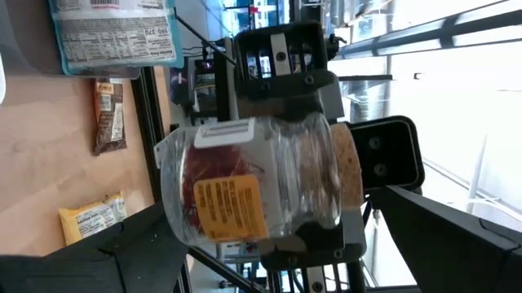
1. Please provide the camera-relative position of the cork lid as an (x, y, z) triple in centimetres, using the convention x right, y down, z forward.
[2.5, 0.5, 7.6]
